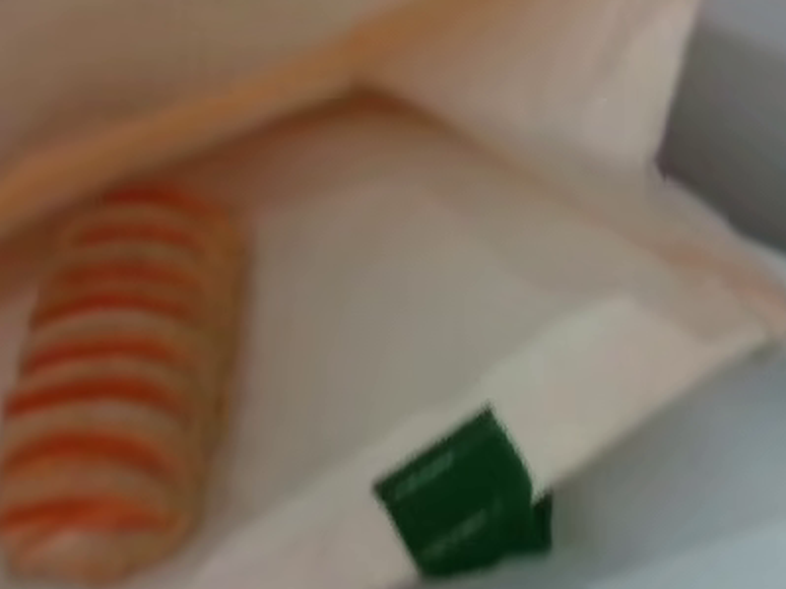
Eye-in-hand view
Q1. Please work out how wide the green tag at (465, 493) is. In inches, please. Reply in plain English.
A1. I'd say 1.5 inches.

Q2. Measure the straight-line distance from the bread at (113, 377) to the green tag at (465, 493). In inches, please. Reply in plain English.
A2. About 4.3 inches apart.

